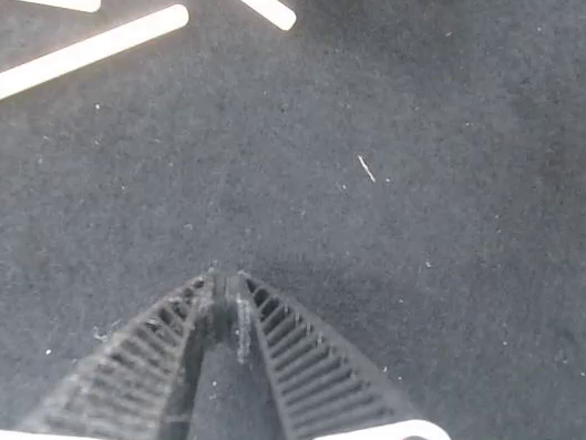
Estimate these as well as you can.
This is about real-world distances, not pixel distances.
How far is pixel (8, 287) away from pixel (503, 386)?

142 millimeters

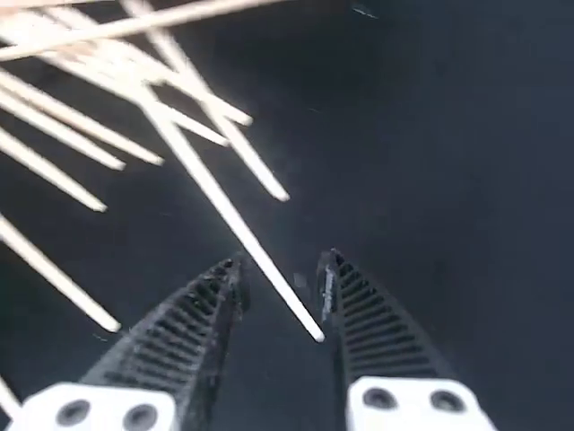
How far is pixel (241, 245) away from pixel (446, 136)?

142 millimeters

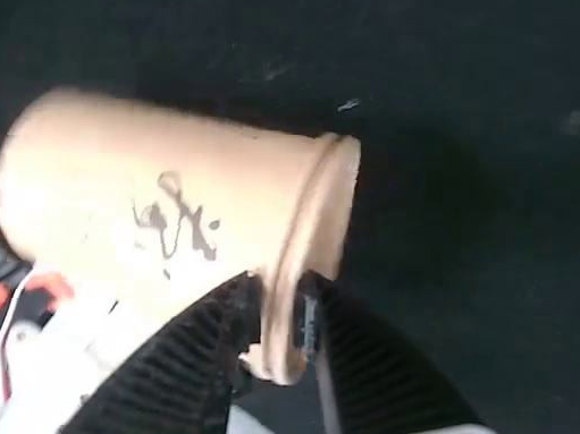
How far is pixel (435, 351) away from pixel (448, 9)?

143 millimeters

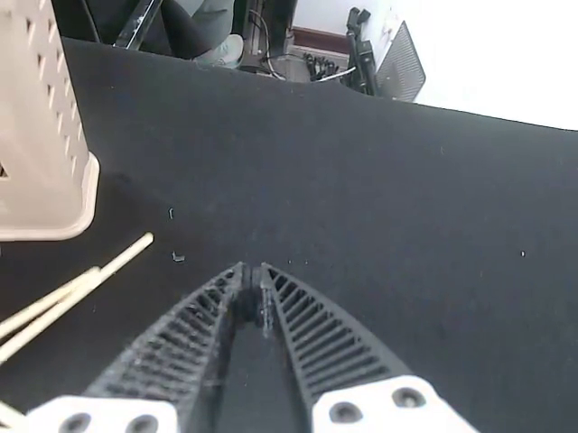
How far is pixel (466, 128) away from pixel (94, 327)?

340 millimeters

